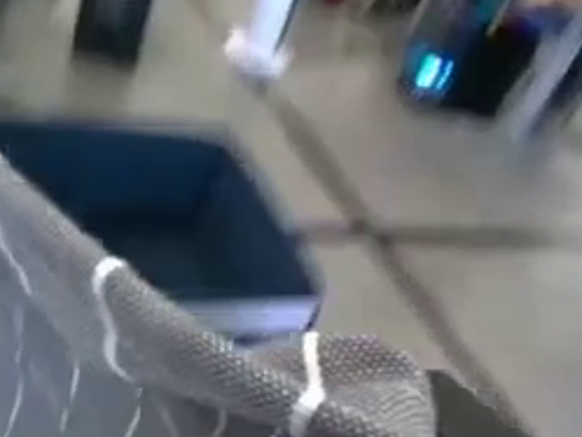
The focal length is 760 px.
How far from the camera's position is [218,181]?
0.87 metres

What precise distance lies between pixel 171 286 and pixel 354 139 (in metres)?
2.39

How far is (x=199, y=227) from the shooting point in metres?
0.89

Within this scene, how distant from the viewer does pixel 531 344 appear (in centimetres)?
238.8

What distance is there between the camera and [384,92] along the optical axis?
11.960 feet

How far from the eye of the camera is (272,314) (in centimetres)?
67.5

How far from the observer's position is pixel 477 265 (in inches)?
105.17

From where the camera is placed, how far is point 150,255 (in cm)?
85.2

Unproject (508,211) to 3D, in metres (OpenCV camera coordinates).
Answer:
(0.902, -0.027, 3.100)

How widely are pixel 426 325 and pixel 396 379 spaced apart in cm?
224.4

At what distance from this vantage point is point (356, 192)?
279.8 cm

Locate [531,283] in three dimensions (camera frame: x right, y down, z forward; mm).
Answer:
(876, 238, 2693)

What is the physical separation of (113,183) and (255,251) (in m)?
0.18

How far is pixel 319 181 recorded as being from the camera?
2.77 m

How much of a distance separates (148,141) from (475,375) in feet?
5.22

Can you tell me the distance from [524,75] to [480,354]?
1.79 metres

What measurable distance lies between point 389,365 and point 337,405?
1.5 cm

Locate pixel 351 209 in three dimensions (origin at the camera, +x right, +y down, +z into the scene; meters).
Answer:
(0.219, -0.029, 2.690)
